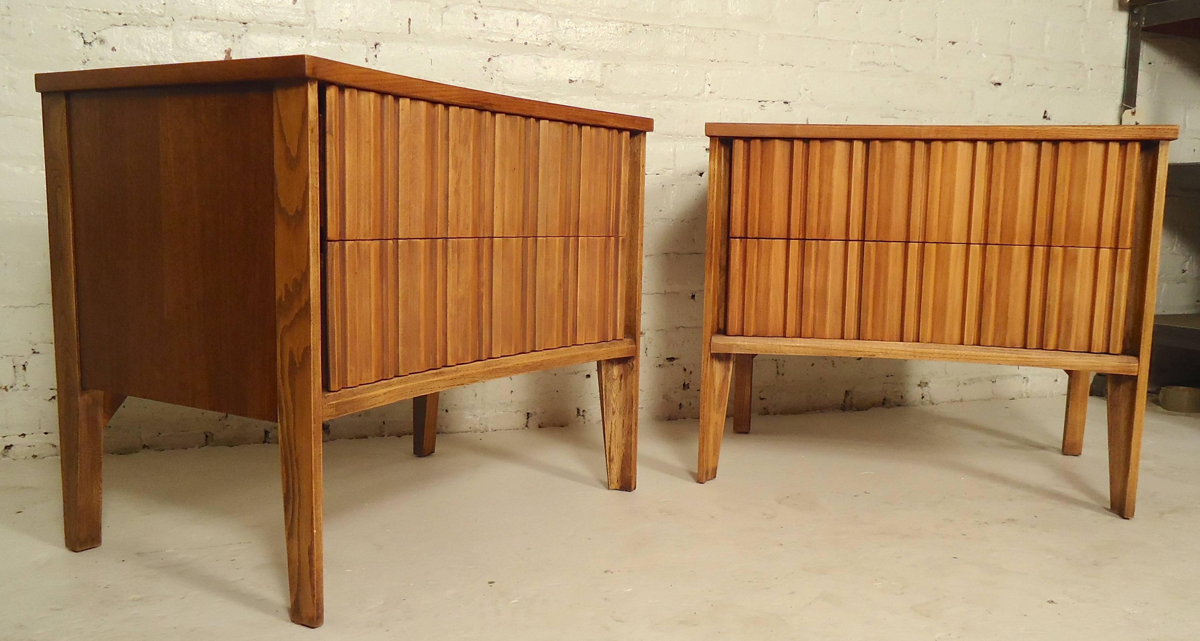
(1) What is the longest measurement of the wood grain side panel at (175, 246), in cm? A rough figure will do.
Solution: 34 centimeters
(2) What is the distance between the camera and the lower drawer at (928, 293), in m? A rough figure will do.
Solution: 1.71 meters
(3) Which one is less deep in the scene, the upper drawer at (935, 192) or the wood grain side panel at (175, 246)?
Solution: the wood grain side panel
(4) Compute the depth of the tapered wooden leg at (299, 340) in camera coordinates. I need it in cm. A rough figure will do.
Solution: 125 centimeters
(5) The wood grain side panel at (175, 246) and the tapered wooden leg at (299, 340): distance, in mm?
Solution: 205 millimeters
